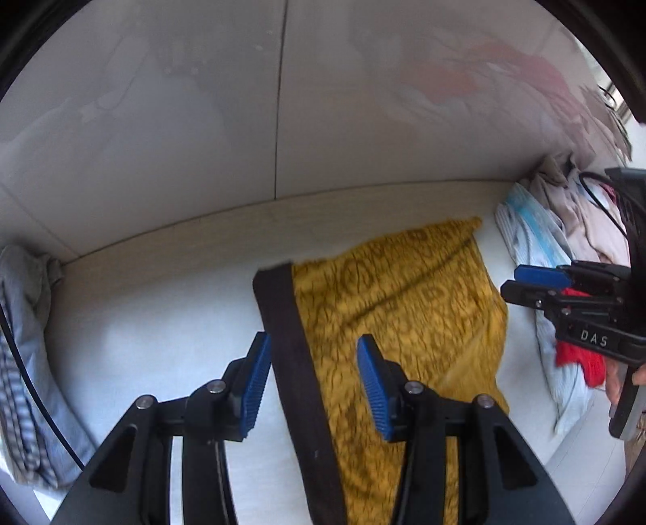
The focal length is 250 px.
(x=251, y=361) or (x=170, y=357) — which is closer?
(x=251, y=361)

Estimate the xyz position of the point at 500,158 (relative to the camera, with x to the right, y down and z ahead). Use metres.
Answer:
(0.223, -0.140, 0.211)

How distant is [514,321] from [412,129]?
0.647ft

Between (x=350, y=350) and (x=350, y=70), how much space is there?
0.548ft

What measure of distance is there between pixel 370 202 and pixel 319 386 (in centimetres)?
14.8

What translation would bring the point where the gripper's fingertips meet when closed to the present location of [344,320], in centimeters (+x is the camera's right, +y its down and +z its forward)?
(2.0, -0.6, 2.8)

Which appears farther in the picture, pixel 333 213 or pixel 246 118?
pixel 333 213

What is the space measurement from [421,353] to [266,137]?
17.5 centimetres

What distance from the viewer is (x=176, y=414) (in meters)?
0.065

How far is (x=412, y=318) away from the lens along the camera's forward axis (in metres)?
0.167

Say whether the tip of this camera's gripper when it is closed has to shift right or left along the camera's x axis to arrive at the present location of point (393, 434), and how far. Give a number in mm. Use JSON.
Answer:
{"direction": "right", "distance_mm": 25}

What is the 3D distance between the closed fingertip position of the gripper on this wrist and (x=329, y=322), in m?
0.028

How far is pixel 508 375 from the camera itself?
0.160 metres

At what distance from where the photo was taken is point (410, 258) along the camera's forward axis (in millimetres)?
182

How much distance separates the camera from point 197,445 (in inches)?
1.88

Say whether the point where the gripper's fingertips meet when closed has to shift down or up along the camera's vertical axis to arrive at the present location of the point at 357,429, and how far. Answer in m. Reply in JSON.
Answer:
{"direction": "down", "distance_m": 0.063}

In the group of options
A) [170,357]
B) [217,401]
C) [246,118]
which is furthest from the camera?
[170,357]

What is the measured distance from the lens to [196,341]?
0.471 feet

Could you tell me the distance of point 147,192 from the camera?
13.1 cm

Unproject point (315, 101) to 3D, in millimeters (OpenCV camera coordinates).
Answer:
(1, -98, 115)

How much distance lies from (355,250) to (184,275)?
0.124 meters

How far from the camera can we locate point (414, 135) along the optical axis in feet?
0.523

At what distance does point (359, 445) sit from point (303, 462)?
38mm

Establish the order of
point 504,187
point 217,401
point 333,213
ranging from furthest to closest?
point 504,187
point 333,213
point 217,401

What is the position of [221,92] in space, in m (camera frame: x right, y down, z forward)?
(-0.046, -0.090, 0.091)

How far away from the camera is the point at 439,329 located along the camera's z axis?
0.547 ft
